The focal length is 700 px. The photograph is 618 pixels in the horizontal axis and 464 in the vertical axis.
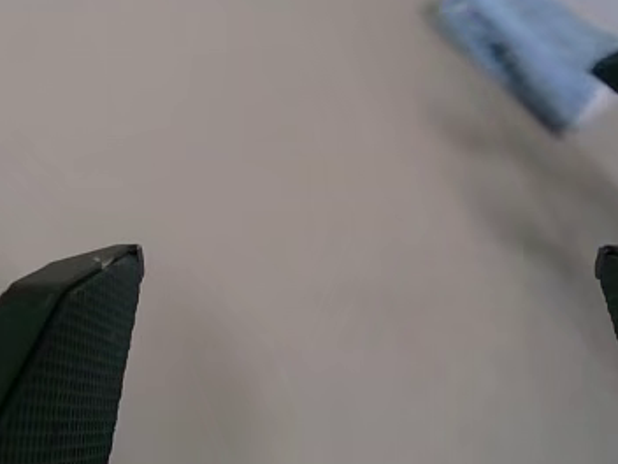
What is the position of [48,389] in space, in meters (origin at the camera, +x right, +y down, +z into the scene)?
(-0.026, 0.016, 0.069)

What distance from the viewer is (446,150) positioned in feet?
1.258

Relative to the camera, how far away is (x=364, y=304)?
26.0 cm

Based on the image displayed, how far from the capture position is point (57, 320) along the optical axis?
0.072 m

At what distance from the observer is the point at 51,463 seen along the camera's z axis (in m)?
0.070

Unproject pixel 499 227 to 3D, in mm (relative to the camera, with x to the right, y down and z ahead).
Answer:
(99, -3, 359)

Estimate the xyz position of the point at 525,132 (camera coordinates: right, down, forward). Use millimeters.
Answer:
(155, -72, 493)

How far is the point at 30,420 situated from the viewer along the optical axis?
0.065 metres

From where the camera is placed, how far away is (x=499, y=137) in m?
0.451

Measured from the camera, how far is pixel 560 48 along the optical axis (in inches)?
20.61

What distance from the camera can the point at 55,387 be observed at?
0.070 m

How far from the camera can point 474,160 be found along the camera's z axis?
0.400 metres
